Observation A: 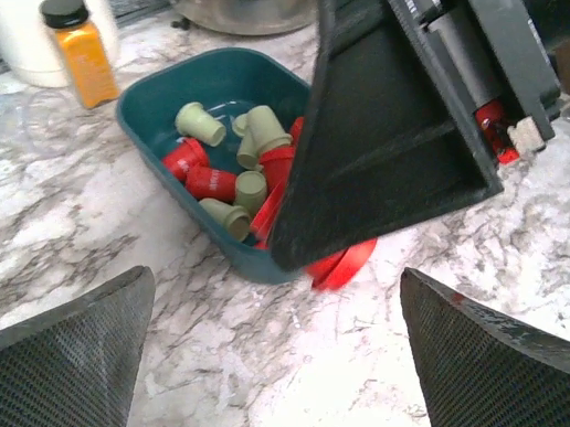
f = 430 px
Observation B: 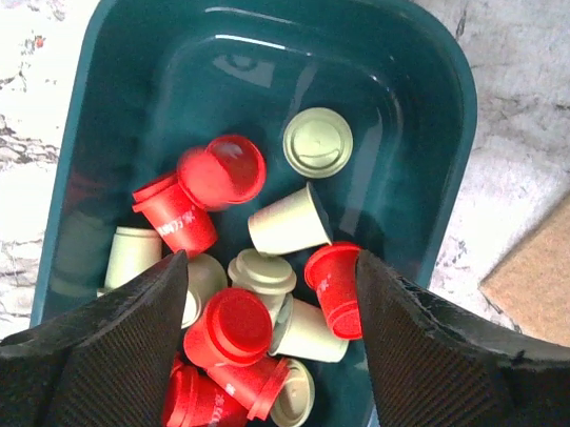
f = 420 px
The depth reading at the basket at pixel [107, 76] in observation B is 7.1 inches.
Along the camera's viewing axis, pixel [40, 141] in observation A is 17.6 inches out.
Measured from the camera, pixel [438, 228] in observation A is 15.4 inches away.
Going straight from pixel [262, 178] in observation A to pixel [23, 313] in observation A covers 8.5 inches.
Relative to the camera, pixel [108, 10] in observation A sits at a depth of 19.5 inches.
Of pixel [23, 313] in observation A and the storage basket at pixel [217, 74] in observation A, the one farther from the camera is the storage basket at pixel [217, 74] in observation A.
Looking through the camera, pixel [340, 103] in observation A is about 5.7 inches away.
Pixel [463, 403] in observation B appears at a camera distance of 2.5 inches.
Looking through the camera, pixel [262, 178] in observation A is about 14.2 inches away.
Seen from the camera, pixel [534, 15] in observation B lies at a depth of 8.7 inches.
